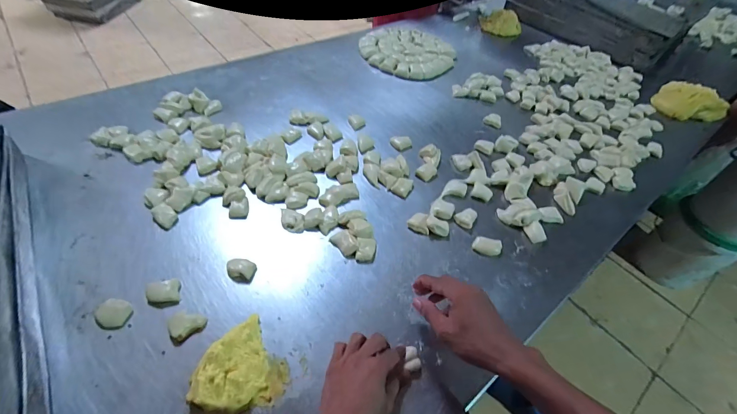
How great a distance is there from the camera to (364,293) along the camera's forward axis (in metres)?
0.541

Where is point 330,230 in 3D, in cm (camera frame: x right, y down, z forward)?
(-6.9, 4.3, 61.7)

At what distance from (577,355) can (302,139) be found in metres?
1.511

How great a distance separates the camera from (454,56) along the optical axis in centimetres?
114.8

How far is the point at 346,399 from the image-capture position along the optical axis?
364mm

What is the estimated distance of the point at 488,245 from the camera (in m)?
0.611

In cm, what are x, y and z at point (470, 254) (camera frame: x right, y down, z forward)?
(18.3, 8.5, 61.3)

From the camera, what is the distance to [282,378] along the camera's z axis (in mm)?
448

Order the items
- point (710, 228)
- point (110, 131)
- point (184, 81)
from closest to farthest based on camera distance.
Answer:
1. point (110, 131)
2. point (184, 81)
3. point (710, 228)

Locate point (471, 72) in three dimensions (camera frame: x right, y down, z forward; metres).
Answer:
(0.327, -0.428, 1.085)

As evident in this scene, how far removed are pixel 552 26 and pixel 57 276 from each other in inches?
71.06

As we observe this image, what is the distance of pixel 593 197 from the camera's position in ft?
2.473

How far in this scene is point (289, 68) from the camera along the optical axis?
3.292ft

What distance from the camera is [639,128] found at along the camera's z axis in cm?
95.8

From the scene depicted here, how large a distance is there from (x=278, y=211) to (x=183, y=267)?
0.182 metres

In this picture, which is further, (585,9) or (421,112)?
(585,9)

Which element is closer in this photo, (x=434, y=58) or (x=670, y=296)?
(x=434, y=58)

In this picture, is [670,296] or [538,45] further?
[670,296]

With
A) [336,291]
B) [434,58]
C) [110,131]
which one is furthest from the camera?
[434,58]

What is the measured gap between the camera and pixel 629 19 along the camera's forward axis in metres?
1.244

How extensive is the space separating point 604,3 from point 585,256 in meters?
1.195

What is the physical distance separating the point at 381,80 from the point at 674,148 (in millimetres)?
814
